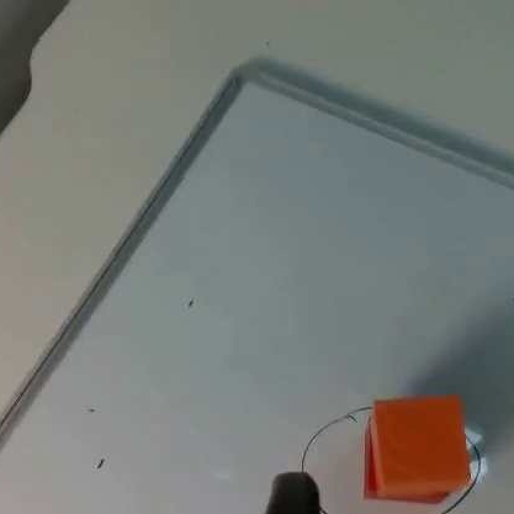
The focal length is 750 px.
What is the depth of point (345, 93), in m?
0.634
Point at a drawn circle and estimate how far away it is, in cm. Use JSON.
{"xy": [333, 459], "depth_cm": 52.1}
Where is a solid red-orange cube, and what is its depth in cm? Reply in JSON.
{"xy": [418, 434], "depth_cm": 42.5}
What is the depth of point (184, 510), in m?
0.520
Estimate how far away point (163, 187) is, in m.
0.615
